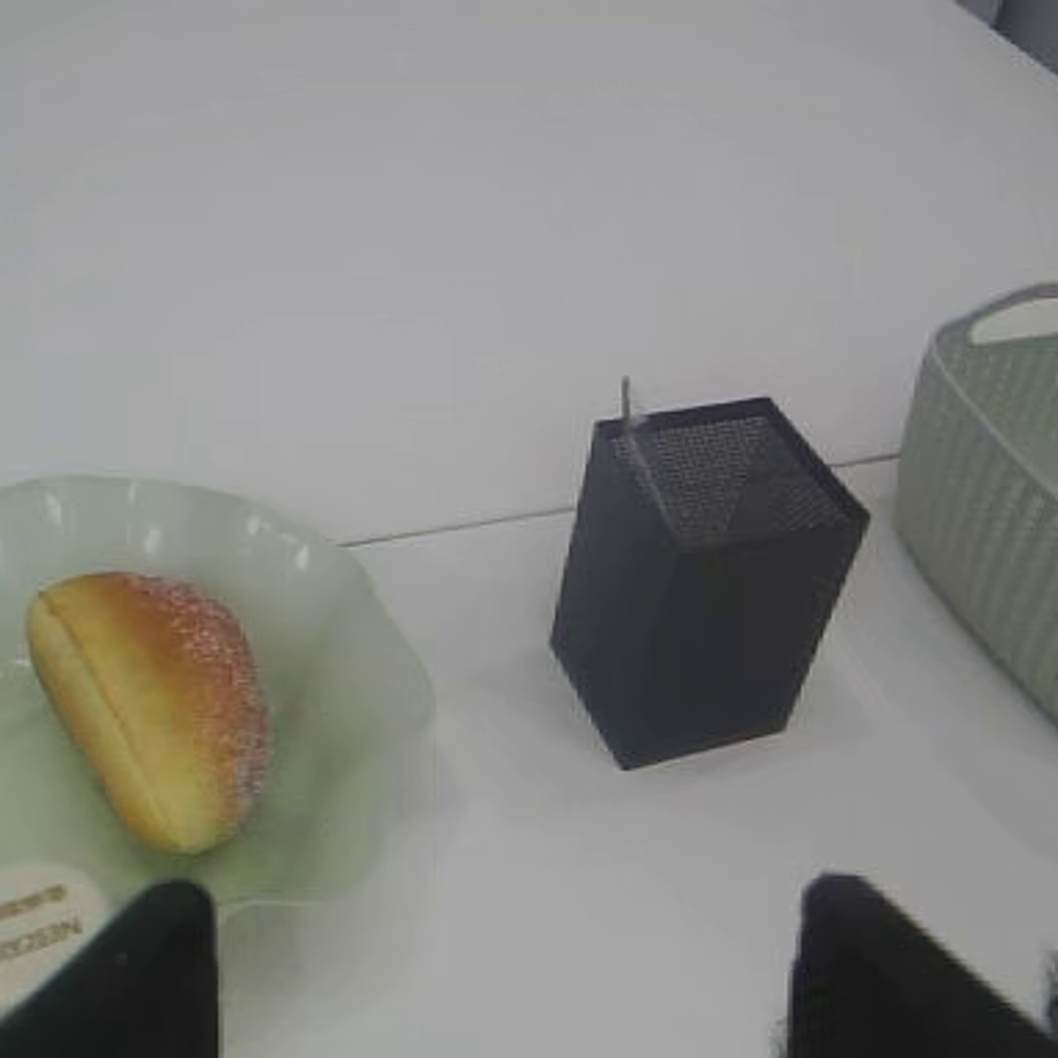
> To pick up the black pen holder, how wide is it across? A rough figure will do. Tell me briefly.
The width across the black pen holder works out to 10 centimetres.
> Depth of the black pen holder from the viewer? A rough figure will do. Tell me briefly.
In camera coordinates, the black pen holder has a depth of 43 centimetres.
